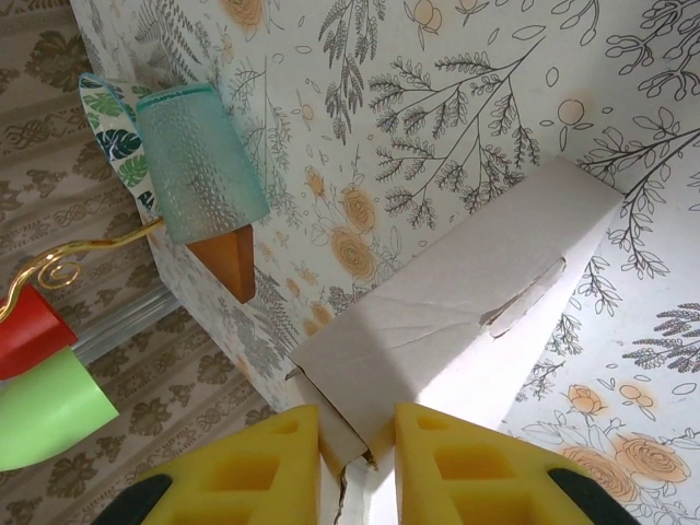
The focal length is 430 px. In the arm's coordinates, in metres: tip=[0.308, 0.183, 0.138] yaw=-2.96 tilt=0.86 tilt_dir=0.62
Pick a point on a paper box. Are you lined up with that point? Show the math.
Paper box: pixel (448, 338)
Going straight down, the gripper lands at: (420, 366)
Gap right in the image ≈ 0.000 m
Gap up in the image ≈ -0.002 m
Image right, in the arm's axes = (cos(yaw), sin(yaw)) = (cos(-2.96), sin(-2.96)) = (-0.984, -0.181)
Image up, in the arm's axes = (-sin(yaw), cos(yaw)) = (0.181, -0.984)
Move = gap right × image right + gap up × image up = 0.000 × (-0.984, -0.181) + (-0.002) × (0.181, -0.984) = (0.000, 0.002) m
Target = tip + move = (0.308, 0.183) + (0.000, 0.002) = (0.308, 0.185) m
Distance to move = √(0.000² + 0.002²) = 0.002 m
Lined up (within 0.02 m)? 0.002 < 0.02, so yes
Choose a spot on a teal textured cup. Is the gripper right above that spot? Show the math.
Teal textured cup: pixel (208, 188)
Going straight down, the gripper lands at: (420, 366)
Gap right in the image ≈ -0.210 m
Gap up in the image ≈ -0.071 m, after correcting for the viewing angle (in raw pixels, the point is above the landing spot)
Image right, in the arm's axes = (cos(yaw), sin(yaw)) = (cos(-2.96), sin(-2.96)) = (-0.984, -0.181)
Image up, in the arm's axes = (-sin(yaw), cos(yaw)) = (0.181, -0.984)
Move = gap right × image right + gap up × image up = -0.210 × (-0.984, -0.181) + (-0.071) × (0.181, -0.984) = (0.194, 0.108) m
Target = tip + move = (0.308, 0.183) + (0.194, 0.108) = (0.502, 0.291) m
Distance to move = √(0.194² + 0.108²) = 0.222 m
Lined up (within 0.02 m)? 0.222 ≥ 0.02, so no
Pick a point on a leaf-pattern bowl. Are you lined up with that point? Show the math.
Leaf-pattern bowl: pixel (98, 101)
Going straight down, the gripper lands at: (420, 366)
Gap right in the image ≈ -0.383 m
Gap up in the image ≈ -0.060 m, after correcting for the viewing angle (in raw pixels, the point is above the landing spot)
Image right, in the arm's axes = (cos(yaw), sin(yaw)) = (cos(-2.96), sin(-2.96)) = (-0.984, -0.181)
Image up, in the arm's axes = (-sin(yaw), cos(yaw)) = (0.181, -0.984)
Move = gap right × image right + gap up × image up = -0.383 × (-0.984, -0.181) + (-0.060) × (0.181, -0.984) = (0.366, 0.128) m
Target = tip + move = (0.308, 0.183) + (0.366, 0.128) = (0.674, 0.311) m
Distance to move = √(0.366² + 0.128²) = 0.388 m
Lined up (within 0.02 m)? 0.388 ≥ 0.02, so no
